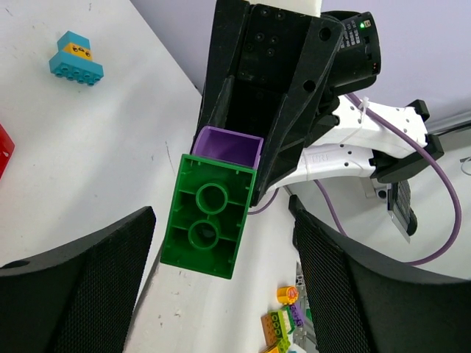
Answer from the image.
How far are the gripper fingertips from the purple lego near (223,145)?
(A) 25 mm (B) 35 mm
(B) 35 mm
